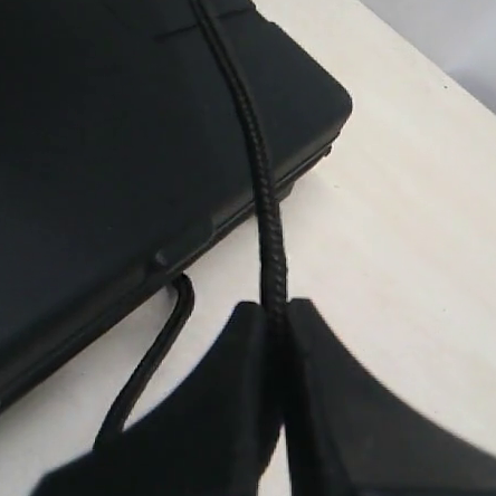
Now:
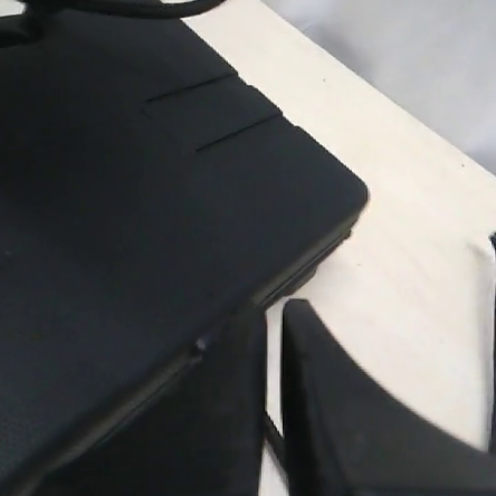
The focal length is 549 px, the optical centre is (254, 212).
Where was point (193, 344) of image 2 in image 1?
[151, 258]
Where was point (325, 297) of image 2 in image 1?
[302, 219]
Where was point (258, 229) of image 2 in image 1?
[228, 133]
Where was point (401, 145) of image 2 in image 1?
[382, 63]
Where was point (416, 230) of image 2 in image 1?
[396, 152]
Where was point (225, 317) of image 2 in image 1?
[187, 231]
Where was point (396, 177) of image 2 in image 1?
[376, 95]
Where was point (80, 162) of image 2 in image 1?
[8, 41]
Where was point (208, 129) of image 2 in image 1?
[169, 16]
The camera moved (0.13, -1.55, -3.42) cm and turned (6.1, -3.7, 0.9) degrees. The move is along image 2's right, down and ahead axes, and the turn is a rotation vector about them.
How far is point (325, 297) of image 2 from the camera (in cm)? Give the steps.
In image 1: (302, 219)
Lens distortion: small
Without the rotation = (302, 219) rotated by (-6.1, 3.7, -0.9) degrees = (339, 277)
Shift in y = 277 - 297 = -20 px
Pixels from centre = 277 - 212 = 65 px
Depth = (focal length · move down - pixels from centre · move ahead) / shift = (549 · (-1.55) - 65 · (-3.42)) / (-20) = (-850.95 - (-222.3)) / (-20) = -628.65 / (-20) = 31.4 cm
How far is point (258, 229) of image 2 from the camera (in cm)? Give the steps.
In image 1: (228, 133)
Lens distortion: small
Without the rotation = (228, 133) rotated by (-6.1, 3.7, -0.9) degrees = (263, 192)
Shift in y = 192 - 229 = -37 px
Pixels from centre = 192 - 212 = -20 px
Depth = (focal length · move down - pixels from centre · move ahead) / shift = (549 · (-1.55) - (-20) · (-3.42)) / (-37) = (-850.95 - 68.4) / (-37) = -919.35 / (-37) = 24.8 cm
